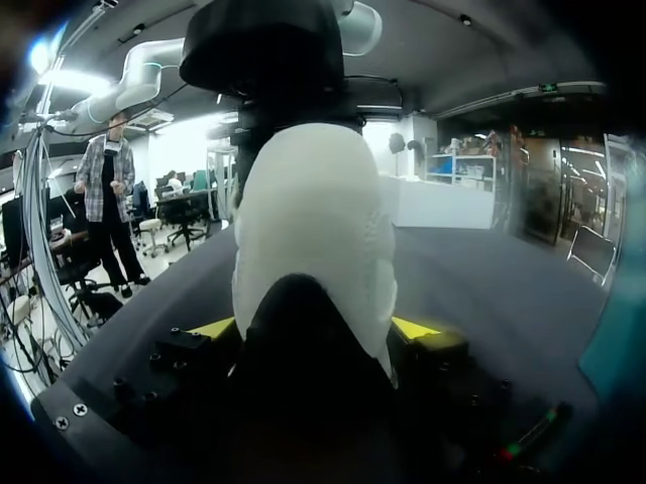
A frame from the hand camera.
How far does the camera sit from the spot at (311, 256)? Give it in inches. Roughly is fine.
3 in.

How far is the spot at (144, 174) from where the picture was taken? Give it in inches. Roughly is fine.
137 in.

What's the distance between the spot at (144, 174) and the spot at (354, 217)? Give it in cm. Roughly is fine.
543 cm.

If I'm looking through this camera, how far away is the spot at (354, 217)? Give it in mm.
76 mm.

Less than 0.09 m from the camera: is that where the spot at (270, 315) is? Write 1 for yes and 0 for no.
1

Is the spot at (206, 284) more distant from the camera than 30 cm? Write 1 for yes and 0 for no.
0

